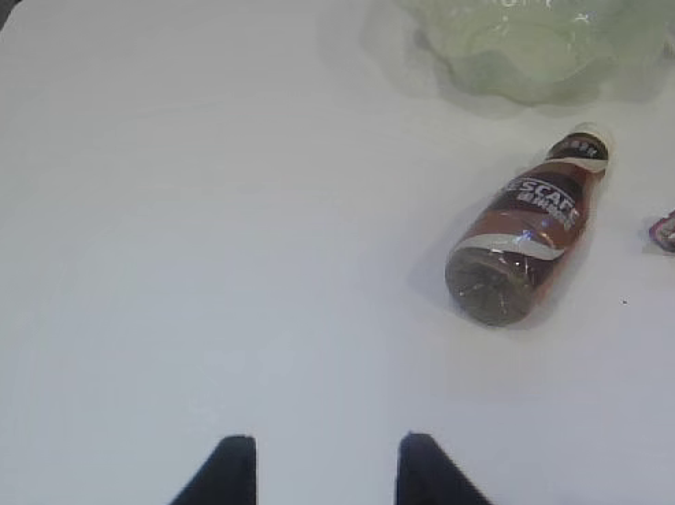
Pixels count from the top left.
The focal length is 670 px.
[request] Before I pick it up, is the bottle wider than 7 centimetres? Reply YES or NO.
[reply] NO
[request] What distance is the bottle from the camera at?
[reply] The camera is 36.6 centimetres from the bottle.
